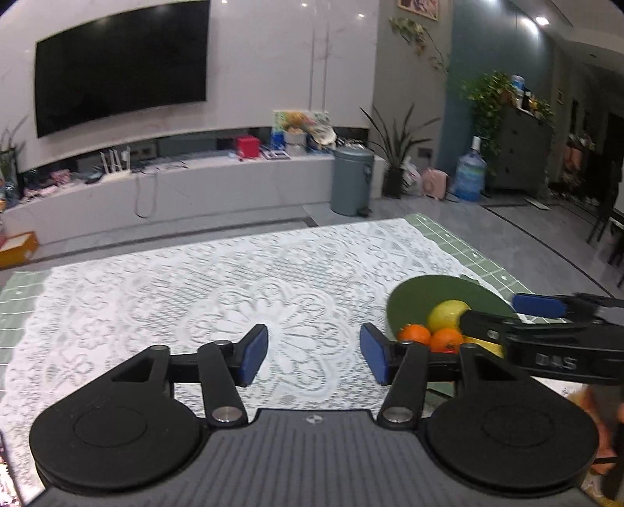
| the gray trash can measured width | 0.232 meters |
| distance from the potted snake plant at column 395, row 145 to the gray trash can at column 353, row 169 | 0.600 meters |
